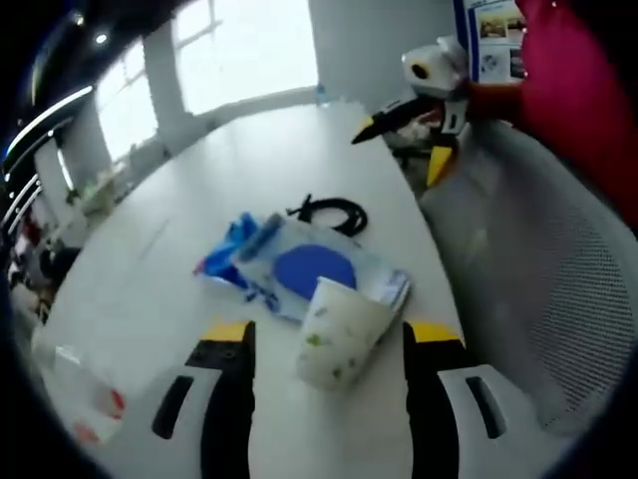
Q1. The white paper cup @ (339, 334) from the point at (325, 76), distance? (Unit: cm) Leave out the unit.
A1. 245.2

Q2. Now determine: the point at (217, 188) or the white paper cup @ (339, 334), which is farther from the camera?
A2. point at (217, 188)

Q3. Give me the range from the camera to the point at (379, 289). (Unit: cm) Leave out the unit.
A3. 22.5

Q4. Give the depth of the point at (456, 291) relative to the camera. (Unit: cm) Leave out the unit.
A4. 23.5

